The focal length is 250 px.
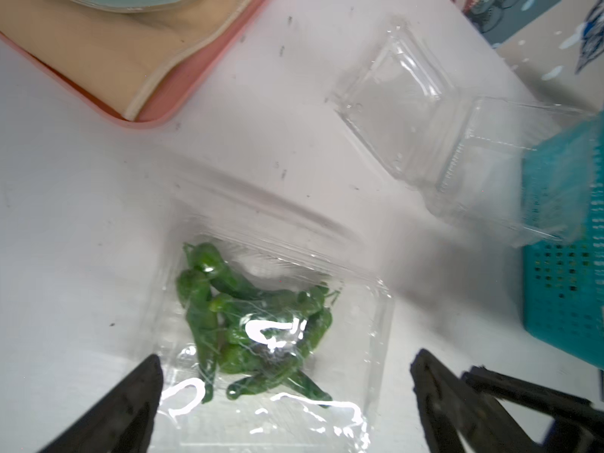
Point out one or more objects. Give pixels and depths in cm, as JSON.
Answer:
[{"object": "small green peppers", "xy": [232, 313], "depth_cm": 17.5}]

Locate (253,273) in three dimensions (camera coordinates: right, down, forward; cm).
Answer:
(-4.4, 3.9, 22.2)

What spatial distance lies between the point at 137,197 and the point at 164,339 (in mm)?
103

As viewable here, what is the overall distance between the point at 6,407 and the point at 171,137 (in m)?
0.20

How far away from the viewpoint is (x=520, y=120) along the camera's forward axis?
0.46m

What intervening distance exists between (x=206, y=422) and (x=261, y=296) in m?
0.10

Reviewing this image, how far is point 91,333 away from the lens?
16.5cm

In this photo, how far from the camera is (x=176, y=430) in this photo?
0.613 ft

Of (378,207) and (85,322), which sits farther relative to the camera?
(378,207)

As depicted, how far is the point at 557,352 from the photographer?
462mm

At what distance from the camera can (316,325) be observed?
221mm

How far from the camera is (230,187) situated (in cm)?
21.8

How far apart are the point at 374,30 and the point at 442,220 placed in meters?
0.24

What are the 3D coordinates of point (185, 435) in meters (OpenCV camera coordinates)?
(-0.090, 0.150, 0.189)

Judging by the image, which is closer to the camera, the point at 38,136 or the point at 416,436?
the point at 38,136

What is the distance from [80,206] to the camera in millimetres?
166

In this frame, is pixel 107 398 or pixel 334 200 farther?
pixel 334 200

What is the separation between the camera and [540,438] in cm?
41.7
